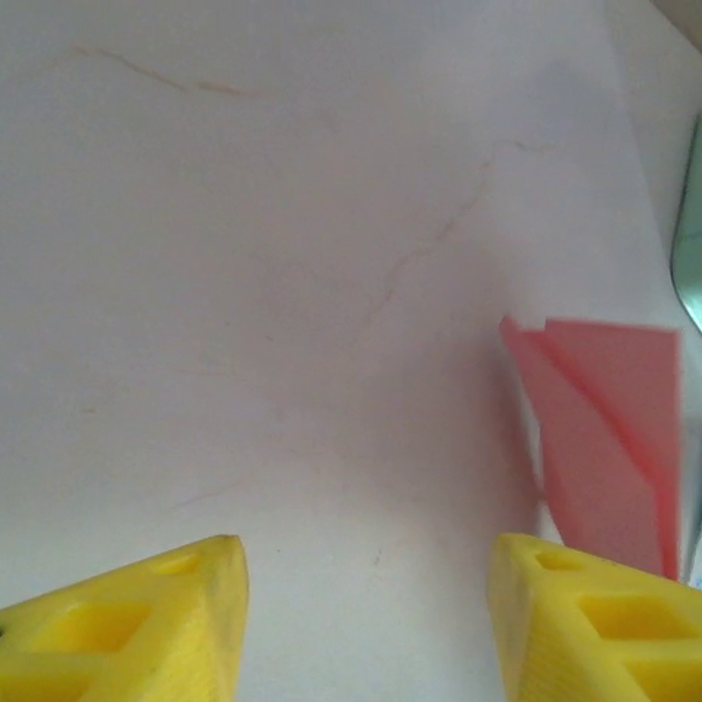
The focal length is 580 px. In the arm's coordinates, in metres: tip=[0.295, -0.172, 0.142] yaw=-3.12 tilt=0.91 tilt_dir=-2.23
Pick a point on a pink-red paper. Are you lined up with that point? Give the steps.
Pink-red paper: at (598, 380)
Going straight down, the gripper lands at: (127, 521)
Gap right in the picture: about 0.185 m
Gap up in the picture: about 0.056 m
Picture right, in the arm's axes = (cos(yaw), sin(yaw)) = (cos(-3.12), sin(-3.12)) = (-1.000, -0.022)
Picture up, in the arm's axes = (-sin(yaw), cos(yaw)) = (0.022, -1.000)
Move = gap right * picture right + gap up * picture up = 0.185 * (-1.000, -0.022) + 0.056 * (0.022, -1.000) = (-0.184, -0.060) m
New position = tip + move = (0.295, -0.172) + (-0.184, -0.060) = (0.111, -0.232) m
Distance to move = sqrt((-0.184)^2 + (-0.060)^2) = 0.194 m
Lined up (within 0.02 m)? 0.194 >= 0.02, so no
